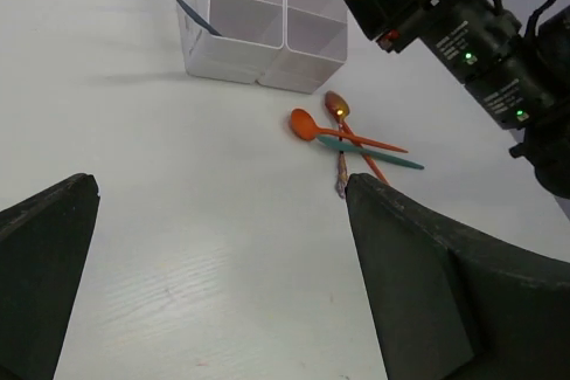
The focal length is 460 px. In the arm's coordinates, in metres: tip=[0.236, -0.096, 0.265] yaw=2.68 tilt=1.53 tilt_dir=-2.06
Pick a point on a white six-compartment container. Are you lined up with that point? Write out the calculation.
White six-compartment container: at (278, 14)
Going straight down, the gripper lands at: (86, 338)
Offset right in the picture ≈ 0.140 m
Offset up in the picture ≈ 0.342 m
Picture right, in the arm's axes = (cos(yaw), sin(yaw)) = (cos(2.68), sin(2.68)) = (-0.895, 0.445)
Picture up, in the arm's axes = (-sin(yaw), cos(yaw)) = (-0.445, -0.895)
Move = offset right * picture right + offset up * picture up = 0.140 * (-0.895, 0.445) + 0.342 * (-0.445, -0.895) = (-0.277, -0.244) m
Target = tip + move = (0.236, -0.096) + (-0.277, -0.244) = (-0.041, -0.340) m
Distance to move = sqrt((-0.277)^2 + (-0.244)^2) = 0.369 m
Lined up (within 0.02 m)? 0.369 >= 0.02, so no
